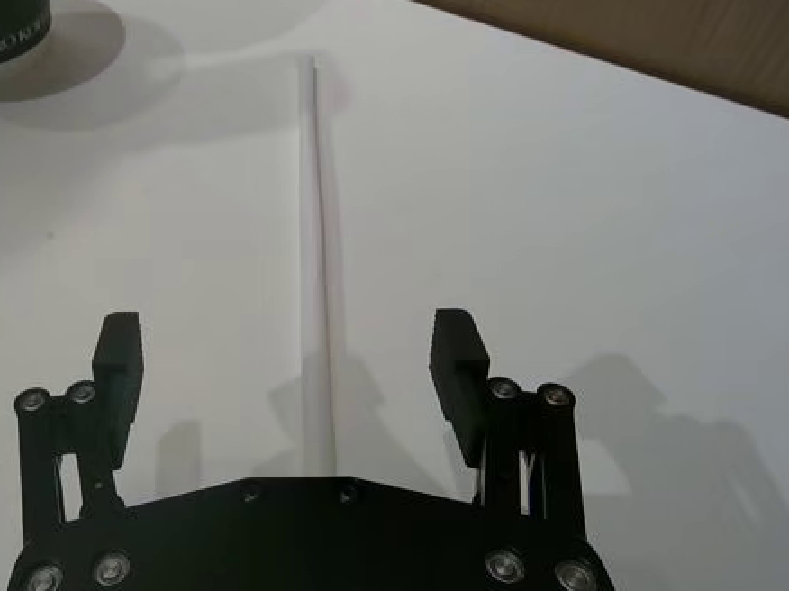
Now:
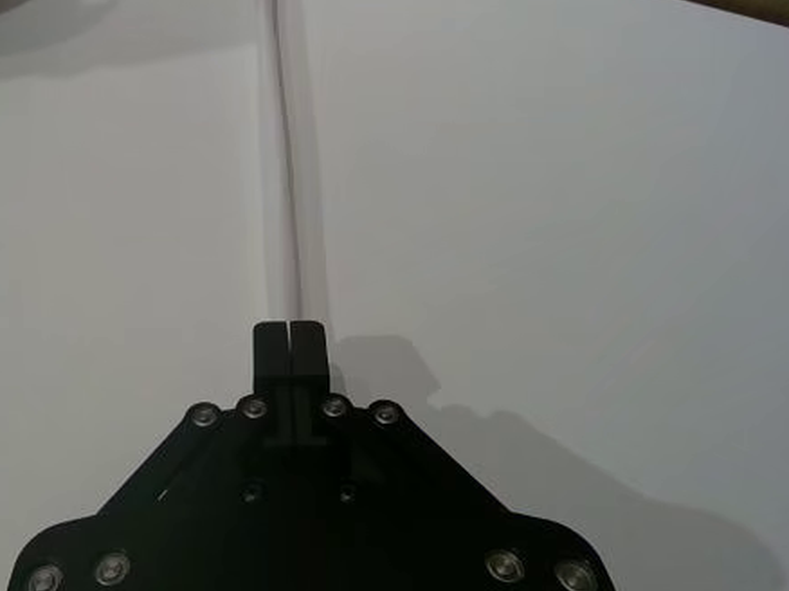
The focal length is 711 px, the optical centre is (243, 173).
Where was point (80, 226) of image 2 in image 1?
[158, 301]
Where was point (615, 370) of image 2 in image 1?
[649, 451]
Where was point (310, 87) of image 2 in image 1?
[361, 170]
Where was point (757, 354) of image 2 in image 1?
[778, 440]
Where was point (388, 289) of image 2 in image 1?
hidden
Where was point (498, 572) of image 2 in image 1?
on the gripper
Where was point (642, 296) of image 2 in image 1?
[671, 381]
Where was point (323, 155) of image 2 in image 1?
[376, 238]
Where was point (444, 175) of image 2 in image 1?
[487, 260]
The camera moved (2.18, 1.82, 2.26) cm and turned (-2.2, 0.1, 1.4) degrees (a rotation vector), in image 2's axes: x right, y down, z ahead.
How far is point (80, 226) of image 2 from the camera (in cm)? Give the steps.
In image 1: (158, 301)
Lens distortion: small
Without the rotation = (158, 301) rotated by (2.2, -0.1, -1.4) degrees = (160, 275)
Shift in x = 160 - 80 = 80 px
Pixels from centre = 160 - 243 = -83 px
Depth = (focal length * move right - pixels from centre * move ahead) / shift = (711 * 2.18 - (-83) * 2.26) / 80 = (1549.98 - (-187.58)) / 80 = 1737.56 / 80 = 21.7 cm
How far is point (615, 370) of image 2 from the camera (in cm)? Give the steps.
In image 1: (649, 451)
Lens distortion: small
Without the rotation = (649, 451) rotated by (2.2, -0.1, -1.4) degrees = (648, 410)
Shift in y = 410 - 370 = 40 px
Pixels from centre = 410 - 173 = 237 px
Depth = (focal length * move down - pixels from centre * move ahead) / shift = (711 * 1.82 - 237 * 2.26) / 40 = (1294.02 - 535.62) / 40 = 758.4 / 40 = 19.0 cm
